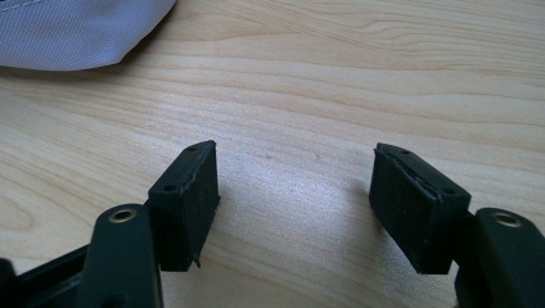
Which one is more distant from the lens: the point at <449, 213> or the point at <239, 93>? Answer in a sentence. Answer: The point at <239, 93> is farther.
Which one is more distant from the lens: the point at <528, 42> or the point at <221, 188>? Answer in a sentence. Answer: The point at <528, 42> is farther.
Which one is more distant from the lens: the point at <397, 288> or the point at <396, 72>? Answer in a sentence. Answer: The point at <396, 72> is farther.
